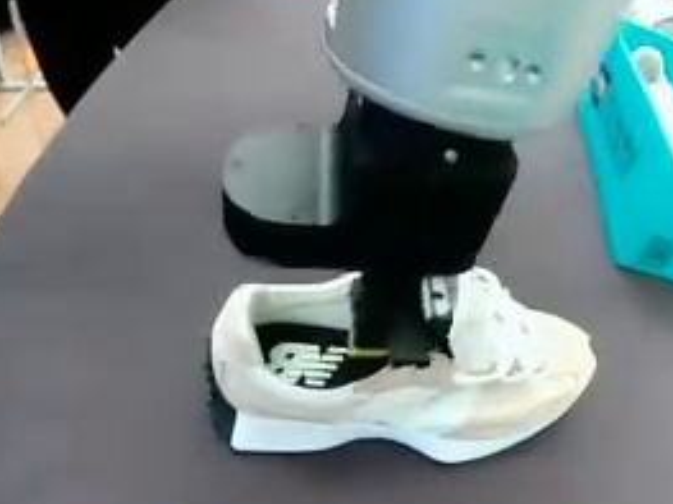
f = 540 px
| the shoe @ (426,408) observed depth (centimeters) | 33.4 |
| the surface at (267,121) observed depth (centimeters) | 60.4 |
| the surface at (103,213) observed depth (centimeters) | 50.0 |
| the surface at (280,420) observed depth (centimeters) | 34.6 |
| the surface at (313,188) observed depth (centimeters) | 22.3 |
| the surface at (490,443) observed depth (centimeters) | 35.8 |
